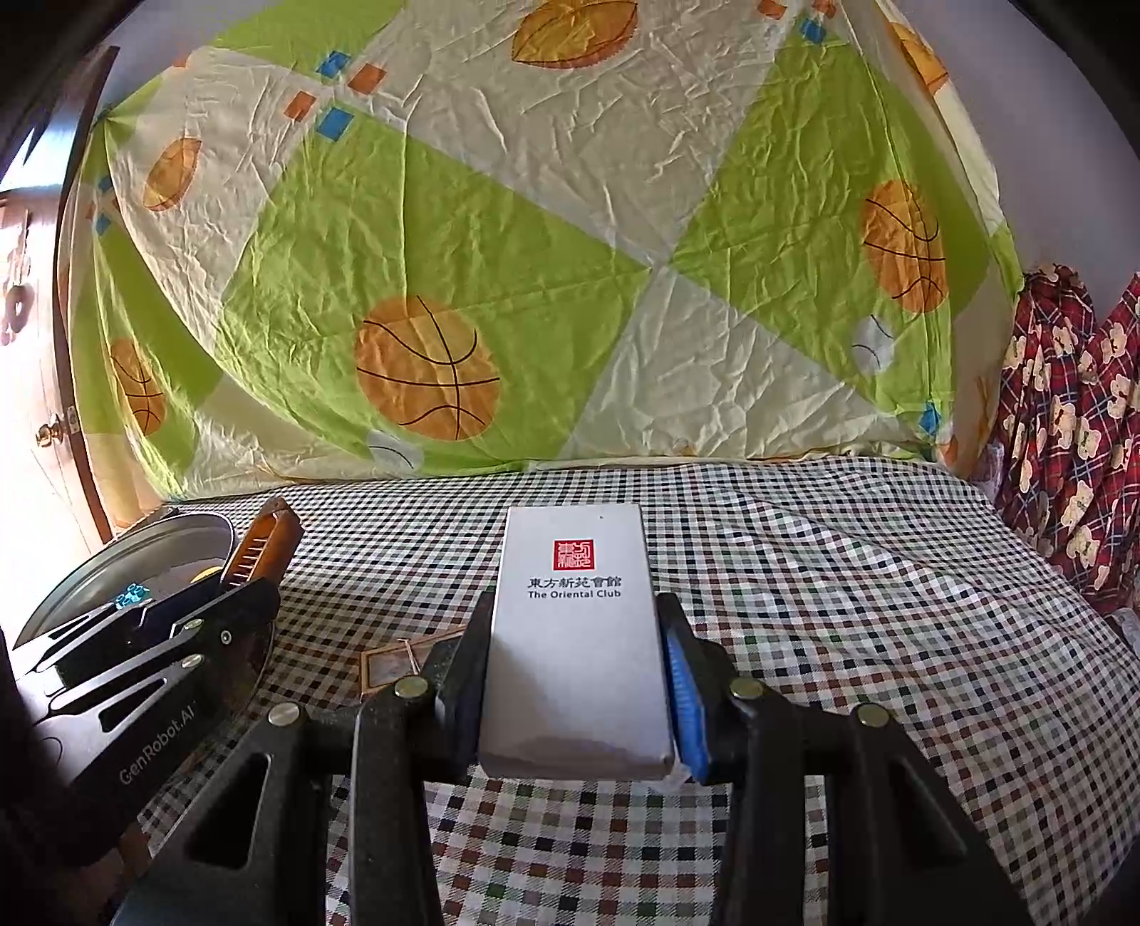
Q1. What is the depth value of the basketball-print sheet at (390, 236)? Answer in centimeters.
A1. That's 35.6 centimeters.

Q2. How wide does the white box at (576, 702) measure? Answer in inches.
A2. About 1.6 inches across.

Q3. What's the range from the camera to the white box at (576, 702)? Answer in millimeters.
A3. It's about 87 millimeters away.

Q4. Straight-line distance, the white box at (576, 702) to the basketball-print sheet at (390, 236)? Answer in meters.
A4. 0.444 meters

